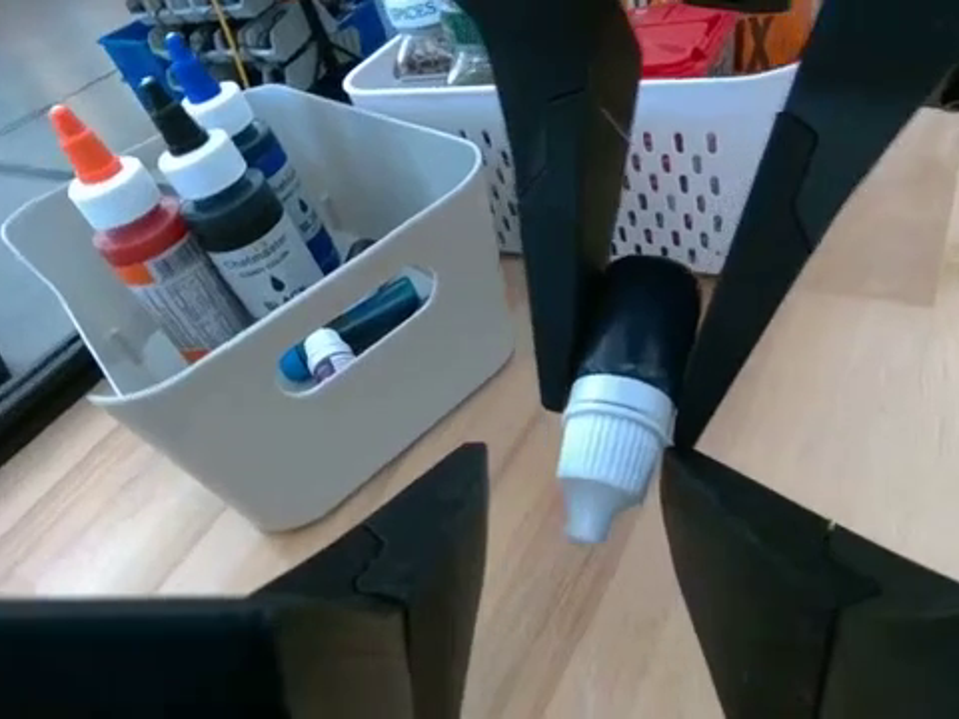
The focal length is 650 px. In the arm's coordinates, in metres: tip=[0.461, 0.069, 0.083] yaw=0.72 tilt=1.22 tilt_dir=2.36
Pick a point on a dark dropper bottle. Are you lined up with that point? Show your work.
Dark dropper bottle: at (620, 396)
Spot straight below the gripper: (580, 477)
Offset right in the picture ≈ 0.009 m
Offset up in the picture ≈ 0.001 m
Picture right, in the arm's axes = (cos(yaw), sin(yaw)) = (cos(0.72), sin(0.72)) = (0.752, 0.659)
Picture up, in the arm's axes = (-sin(yaw), cos(yaw)) = (-0.659, 0.752)
Move = offset right · picture right + offset up · picture up = 0.009 · (0.752, 0.659) + 0.001 · (-0.659, 0.752) = (0.006, 0.007) m
Target = tip + move = (0.461, 0.069) + (0.006, 0.007) = (0.467, 0.076) m
Length of the move = √(0.006² + 0.007²) = 0.009 m
Lined up (within 0.02 m)? 0.009 < 0.02, so yes
